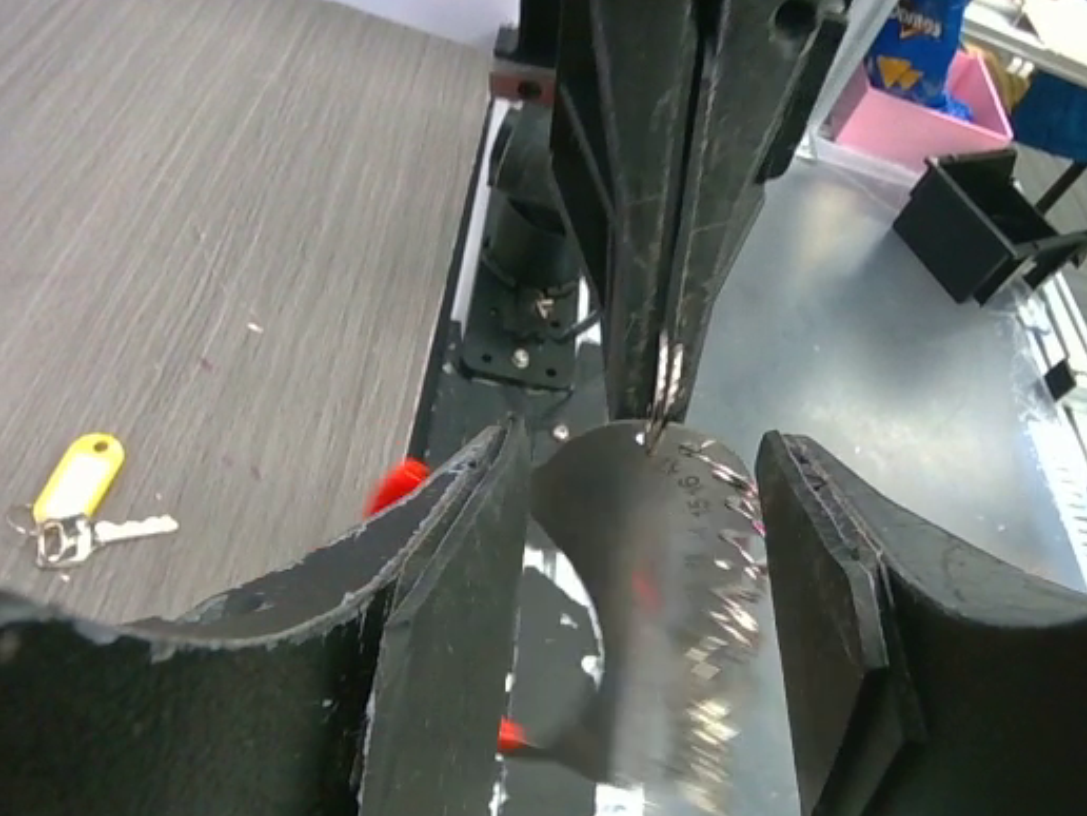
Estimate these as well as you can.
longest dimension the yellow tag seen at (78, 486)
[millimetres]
43
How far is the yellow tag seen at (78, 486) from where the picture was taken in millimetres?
371
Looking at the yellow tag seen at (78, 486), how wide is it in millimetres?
25
